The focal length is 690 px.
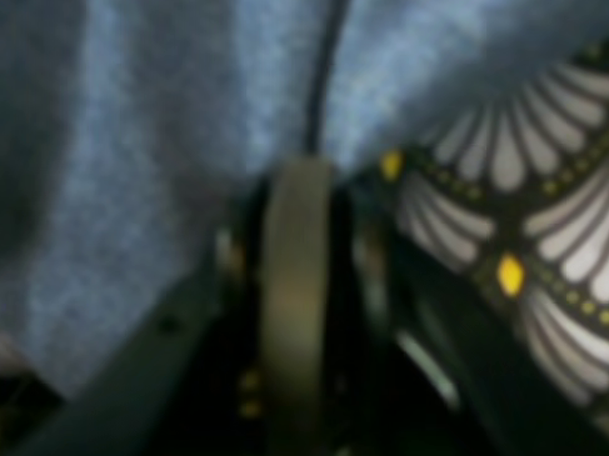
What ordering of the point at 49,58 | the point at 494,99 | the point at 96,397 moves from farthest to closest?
1. the point at 49,58
2. the point at 494,99
3. the point at 96,397

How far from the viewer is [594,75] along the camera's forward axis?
0.099 m

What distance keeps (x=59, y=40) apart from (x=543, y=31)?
0.083m

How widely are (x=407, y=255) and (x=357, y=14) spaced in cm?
3.8

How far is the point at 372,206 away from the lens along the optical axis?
0.099 meters

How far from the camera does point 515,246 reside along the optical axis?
101mm

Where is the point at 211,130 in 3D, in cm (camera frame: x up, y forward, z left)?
(1.6, 11.7, 1.5)

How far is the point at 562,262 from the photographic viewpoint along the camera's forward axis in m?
0.098

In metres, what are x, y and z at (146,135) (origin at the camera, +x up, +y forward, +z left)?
(0.015, 0.116, 0.026)

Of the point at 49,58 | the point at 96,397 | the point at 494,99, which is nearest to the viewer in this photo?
the point at 96,397

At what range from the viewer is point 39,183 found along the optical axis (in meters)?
0.130

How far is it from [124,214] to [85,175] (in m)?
0.011

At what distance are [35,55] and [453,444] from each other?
0.326 ft

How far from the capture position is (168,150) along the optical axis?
11.6 centimetres

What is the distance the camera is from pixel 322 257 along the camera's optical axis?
92mm

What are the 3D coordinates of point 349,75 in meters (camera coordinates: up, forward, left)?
(0.023, 0.106, -0.007)

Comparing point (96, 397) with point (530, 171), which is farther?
point (530, 171)

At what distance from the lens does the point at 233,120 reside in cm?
11.6

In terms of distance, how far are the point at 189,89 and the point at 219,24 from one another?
0.038ft

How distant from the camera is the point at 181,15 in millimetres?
116

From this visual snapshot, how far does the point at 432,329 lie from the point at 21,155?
8.6 centimetres

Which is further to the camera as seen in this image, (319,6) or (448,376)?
(319,6)
